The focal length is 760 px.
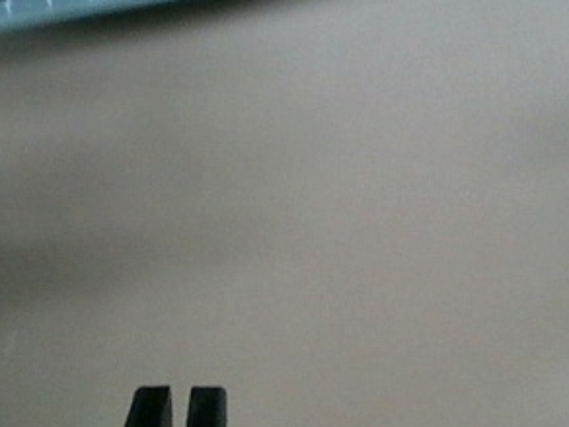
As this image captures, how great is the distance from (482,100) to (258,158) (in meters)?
0.114

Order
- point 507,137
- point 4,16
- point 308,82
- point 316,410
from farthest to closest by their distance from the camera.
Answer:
point 316,410 → point 507,137 → point 308,82 → point 4,16

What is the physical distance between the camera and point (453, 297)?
42.5 centimetres

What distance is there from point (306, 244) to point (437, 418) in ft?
0.468

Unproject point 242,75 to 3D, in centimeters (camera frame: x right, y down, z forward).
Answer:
(-2.0, -6.6, 35.6)

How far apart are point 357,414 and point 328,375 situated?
0.034 m

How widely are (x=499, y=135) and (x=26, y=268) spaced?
251 millimetres

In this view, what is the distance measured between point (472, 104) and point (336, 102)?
2.69 inches

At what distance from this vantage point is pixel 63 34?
33.7 cm

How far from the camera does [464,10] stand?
1.166ft

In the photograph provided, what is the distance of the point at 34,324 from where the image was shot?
40.2 cm

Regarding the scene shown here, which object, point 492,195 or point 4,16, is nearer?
point 4,16

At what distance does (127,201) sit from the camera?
1.239 feet

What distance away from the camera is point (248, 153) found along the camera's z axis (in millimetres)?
374

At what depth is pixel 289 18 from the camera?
347 mm

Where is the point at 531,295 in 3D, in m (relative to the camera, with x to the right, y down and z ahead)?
(0.135, 0.044, 0.431)

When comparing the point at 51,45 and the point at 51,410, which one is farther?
the point at 51,410

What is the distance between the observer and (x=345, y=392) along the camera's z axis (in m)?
0.445

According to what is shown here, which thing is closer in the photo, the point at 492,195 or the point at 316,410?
the point at 492,195

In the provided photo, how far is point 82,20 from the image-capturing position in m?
0.336

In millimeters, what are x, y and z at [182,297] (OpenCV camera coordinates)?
(-55, 44, 405)

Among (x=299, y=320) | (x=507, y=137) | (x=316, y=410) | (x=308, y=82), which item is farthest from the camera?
(x=316, y=410)

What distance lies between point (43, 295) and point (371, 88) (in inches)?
7.88
